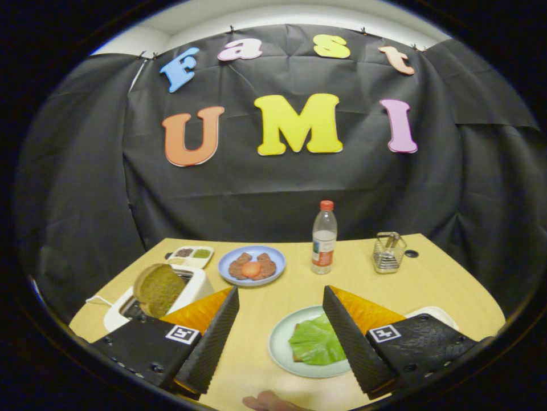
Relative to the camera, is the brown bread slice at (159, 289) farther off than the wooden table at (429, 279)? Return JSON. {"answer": false}
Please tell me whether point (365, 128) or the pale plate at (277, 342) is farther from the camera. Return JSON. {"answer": "point (365, 128)"}
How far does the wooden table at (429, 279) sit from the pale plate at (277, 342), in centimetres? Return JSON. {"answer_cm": 45.7}
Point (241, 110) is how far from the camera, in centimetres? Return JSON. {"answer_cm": 68.4}
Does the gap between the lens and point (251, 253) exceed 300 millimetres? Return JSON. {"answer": true}
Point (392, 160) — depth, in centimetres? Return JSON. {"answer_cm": 67.7}
